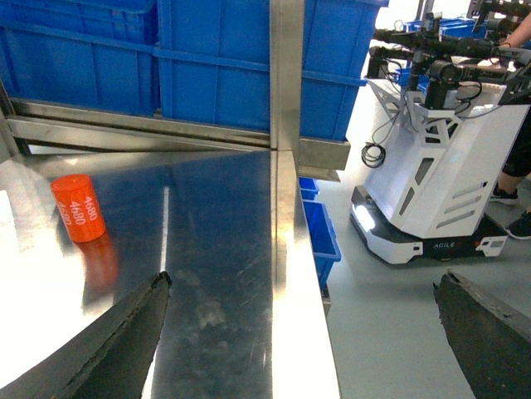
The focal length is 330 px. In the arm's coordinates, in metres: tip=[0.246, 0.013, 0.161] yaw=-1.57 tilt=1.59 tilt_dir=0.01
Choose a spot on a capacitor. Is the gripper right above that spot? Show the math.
Capacitor: pixel (76, 209)
Going straight down, the gripper lands: below the picture
Offset right in the picture: about -0.264 m
Offset up in the picture: about 0.288 m
Picture right, in the arm's axes = (cos(yaw), sin(yaw)) = (cos(-1.57), sin(-1.57)) = (0.001, -1.000)
Picture up, in the arm's axes = (-sin(yaw), cos(yaw)) = (1.000, 0.001)
Move = offset right * picture right + offset up * picture up = -0.264 * (0.001, -1.000) + 0.288 * (1.000, 0.001) = (0.288, 0.264) m
New position = tip + move = (0.246, 0.013) + (0.288, 0.264) = (0.534, 0.277) m
Distance to move = sqrt(0.288^2 + 0.264^2) = 0.391 m
Lined up (within 0.02 m)? 0.391 >= 0.02, so no
